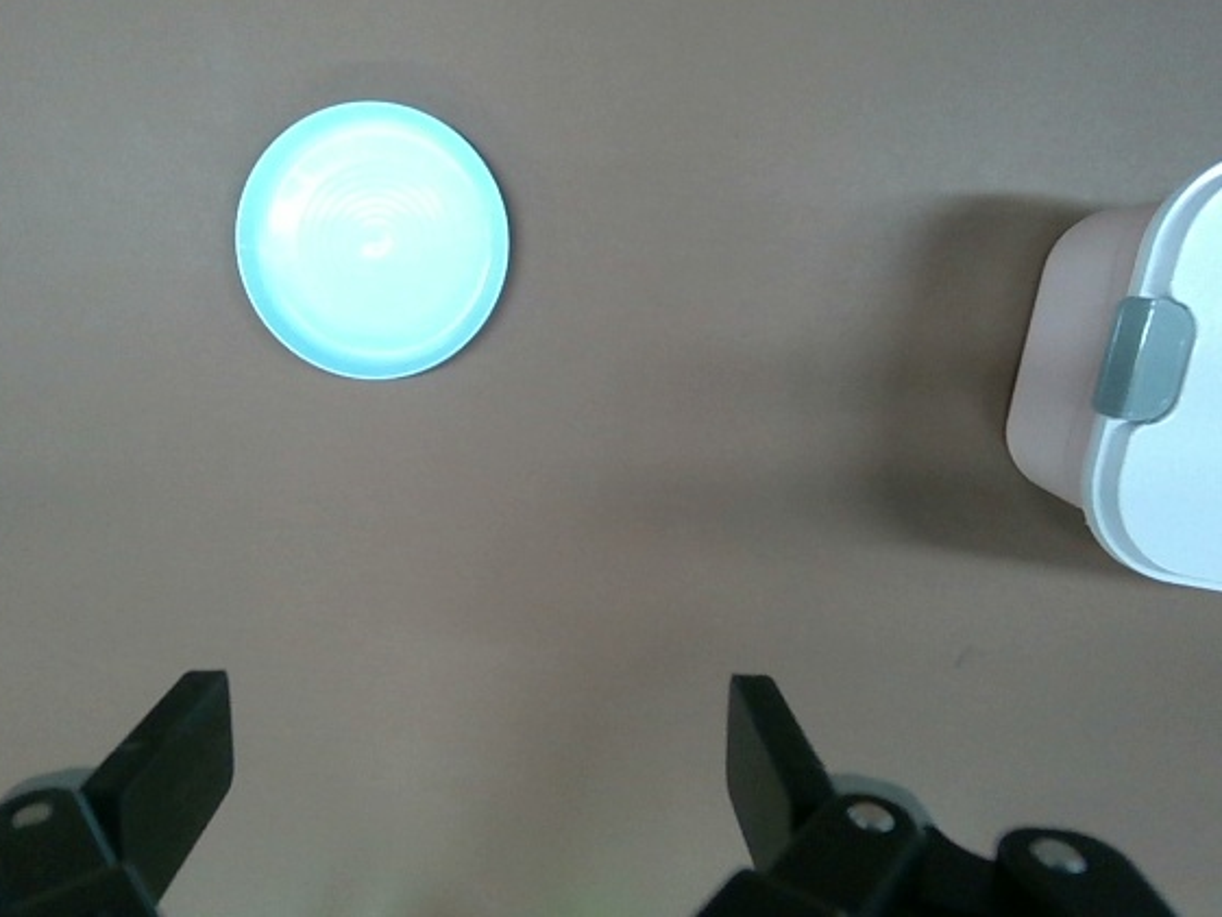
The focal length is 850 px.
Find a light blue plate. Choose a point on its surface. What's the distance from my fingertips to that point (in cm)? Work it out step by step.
Where the fingertips would meet: at (478, 722), depth ~ 16.4 cm
Light blue plate: at (373, 240), depth ~ 58.1 cm
Forward = object depth - fingertip depth = 58.1 - 16.4 = 41.7 cm
Right of the fingertips ~ -9.9 cm
Down from the fingertips ~ -17.4 cm
Distance = sqrt(forward**2 + right**2 + down**2) = sqrt(41.7**2 + (-9.9)**2 + (-17.4)**2) = 46.3 cm
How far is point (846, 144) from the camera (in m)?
0.573
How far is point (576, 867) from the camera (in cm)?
65.9
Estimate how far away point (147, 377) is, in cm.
60.5
